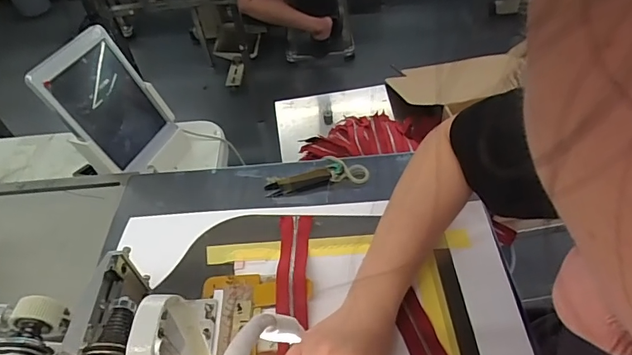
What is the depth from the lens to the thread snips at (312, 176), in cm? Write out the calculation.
Edges: (264, 186), (368, 170)
Physical size across the line of sight ~ 13.8 cm
Size in pixels = sqrt((368 - 264)**2 + (186 - 170)**2) = 105 px
Focal length ~ 440 px
Depth = focal length * physical size / size in pixels = 440 * 13.8 / 105 = 57.8 cm
